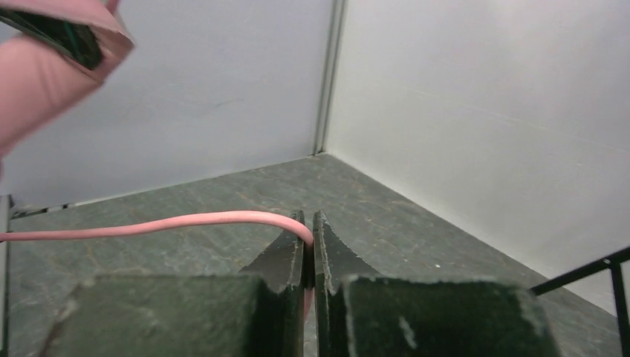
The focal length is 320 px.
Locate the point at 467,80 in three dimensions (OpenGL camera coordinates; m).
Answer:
(0.305, 0.195, -0.631)

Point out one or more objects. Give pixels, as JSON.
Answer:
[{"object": "pink cable", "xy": [148, 225]}]

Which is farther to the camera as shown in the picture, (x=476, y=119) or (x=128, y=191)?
(x=128, y=191)

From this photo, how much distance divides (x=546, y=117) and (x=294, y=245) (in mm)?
613

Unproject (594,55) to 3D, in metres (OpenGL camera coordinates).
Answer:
(0.426, 0.188, -0.483)

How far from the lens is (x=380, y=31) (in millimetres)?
763

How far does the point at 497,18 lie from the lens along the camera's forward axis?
57.1 cm

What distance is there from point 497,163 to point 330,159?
0.424 m

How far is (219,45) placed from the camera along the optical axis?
27.37 inches

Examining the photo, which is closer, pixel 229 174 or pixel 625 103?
pixel 625 103

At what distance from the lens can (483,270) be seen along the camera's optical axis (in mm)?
554

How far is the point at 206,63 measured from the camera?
27.32 inches

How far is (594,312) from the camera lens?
49.7 cm

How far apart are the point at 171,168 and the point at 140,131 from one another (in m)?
0.114

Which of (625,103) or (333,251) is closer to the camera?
(333,251)

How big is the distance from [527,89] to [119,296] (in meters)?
0.677

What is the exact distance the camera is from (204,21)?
655mm

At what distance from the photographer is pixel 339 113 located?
91.7cm
